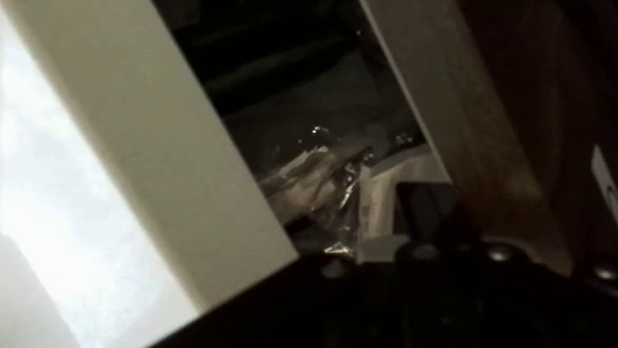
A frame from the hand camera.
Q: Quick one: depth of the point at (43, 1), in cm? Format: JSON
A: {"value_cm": 13.6}
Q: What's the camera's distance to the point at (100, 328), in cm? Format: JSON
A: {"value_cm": 17.9}
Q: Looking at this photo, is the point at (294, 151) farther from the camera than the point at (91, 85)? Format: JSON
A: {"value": true}
